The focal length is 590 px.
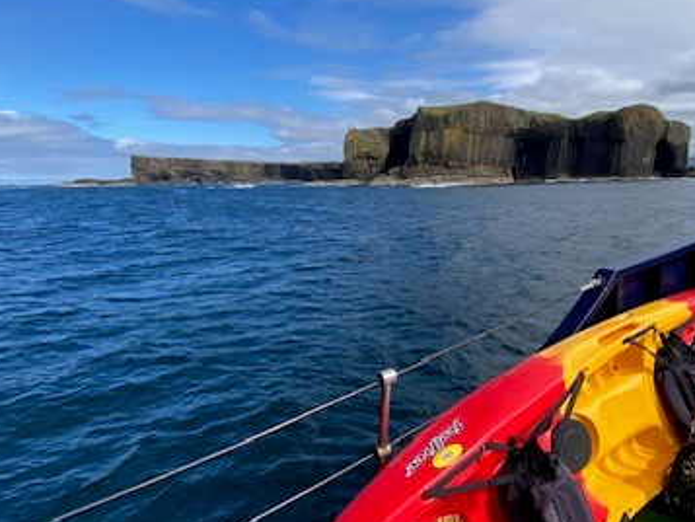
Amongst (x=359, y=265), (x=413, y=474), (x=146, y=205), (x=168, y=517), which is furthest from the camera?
(x=146, y=205)

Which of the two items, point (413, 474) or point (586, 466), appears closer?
point (413, 474)

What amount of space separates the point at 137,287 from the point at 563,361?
18.9m

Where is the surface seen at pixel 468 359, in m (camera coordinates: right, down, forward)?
(2.33, 1.90, 10.97)

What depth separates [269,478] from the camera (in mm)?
7466

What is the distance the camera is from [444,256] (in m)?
25.4

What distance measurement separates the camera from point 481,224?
40.9 meters

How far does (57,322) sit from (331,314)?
7133 millimetres

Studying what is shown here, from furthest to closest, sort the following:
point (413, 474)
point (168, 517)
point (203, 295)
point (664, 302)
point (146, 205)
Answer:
point (146, 205) → point (203, 295) → point (168, 517) → point (664, 302) → point (413, 474)

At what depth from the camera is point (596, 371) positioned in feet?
12.9

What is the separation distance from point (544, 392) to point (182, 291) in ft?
56.6

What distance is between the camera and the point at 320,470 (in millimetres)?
7499

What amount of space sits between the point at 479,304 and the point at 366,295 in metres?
3.60

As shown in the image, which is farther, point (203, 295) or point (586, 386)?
point (203, 295)

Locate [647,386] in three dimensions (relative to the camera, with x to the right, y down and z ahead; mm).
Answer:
(2210, 931, 4081)

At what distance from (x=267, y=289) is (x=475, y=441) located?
1637 centimetres

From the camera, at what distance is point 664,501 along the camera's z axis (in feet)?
12.5

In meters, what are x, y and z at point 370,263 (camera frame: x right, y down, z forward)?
(1.03, 0.18, 23.95)

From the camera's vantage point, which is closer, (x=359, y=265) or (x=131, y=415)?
(x=131, y=415)

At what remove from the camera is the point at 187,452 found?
834 centimetres

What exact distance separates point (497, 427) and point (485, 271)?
718 inches

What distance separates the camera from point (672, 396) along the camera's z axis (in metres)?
4.00

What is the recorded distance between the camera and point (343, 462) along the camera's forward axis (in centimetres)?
762
